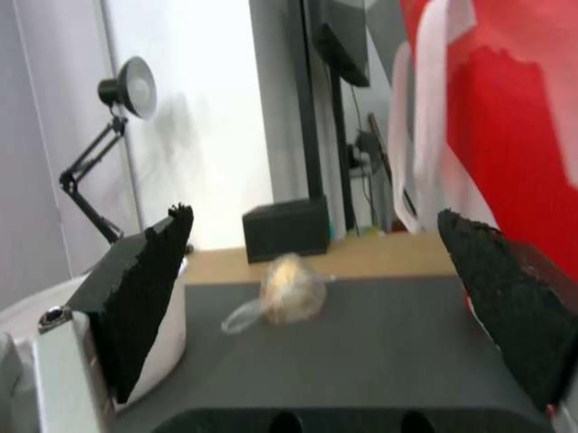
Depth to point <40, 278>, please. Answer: 106.3 cm
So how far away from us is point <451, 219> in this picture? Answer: 11.7 cm
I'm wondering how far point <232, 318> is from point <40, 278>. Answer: 98.9 cm
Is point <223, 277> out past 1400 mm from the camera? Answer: No
